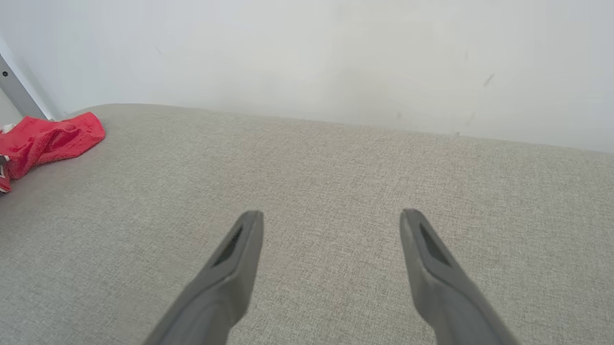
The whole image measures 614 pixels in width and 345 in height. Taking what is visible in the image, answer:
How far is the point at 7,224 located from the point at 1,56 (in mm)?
783

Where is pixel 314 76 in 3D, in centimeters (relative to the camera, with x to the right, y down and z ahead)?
(1.2, -15.2, 55.1)

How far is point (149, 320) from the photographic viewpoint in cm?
23.0

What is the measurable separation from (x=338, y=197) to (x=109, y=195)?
223mm

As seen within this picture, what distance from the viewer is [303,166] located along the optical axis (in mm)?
332

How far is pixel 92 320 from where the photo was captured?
0.791ft

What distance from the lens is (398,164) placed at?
1.033 ft

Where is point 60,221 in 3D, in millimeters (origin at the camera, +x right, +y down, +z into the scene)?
(-223, 44, 330)

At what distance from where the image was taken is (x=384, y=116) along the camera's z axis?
53.7 centimetres

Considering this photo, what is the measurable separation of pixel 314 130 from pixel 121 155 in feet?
0.715

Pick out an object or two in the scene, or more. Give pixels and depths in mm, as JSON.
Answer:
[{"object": "garment", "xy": [34, 139], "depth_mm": 433}]

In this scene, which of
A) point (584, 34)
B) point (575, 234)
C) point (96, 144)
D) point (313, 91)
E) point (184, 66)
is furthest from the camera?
point (184, 66)

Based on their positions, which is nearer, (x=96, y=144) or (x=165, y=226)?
(x=165, y=226)

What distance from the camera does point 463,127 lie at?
0.492 metres

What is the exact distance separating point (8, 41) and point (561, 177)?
1.168 meters

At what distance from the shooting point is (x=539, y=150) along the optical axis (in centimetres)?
30.9

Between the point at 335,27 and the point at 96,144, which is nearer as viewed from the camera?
the point at 96,144

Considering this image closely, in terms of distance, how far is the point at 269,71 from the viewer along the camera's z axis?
583 millimetres
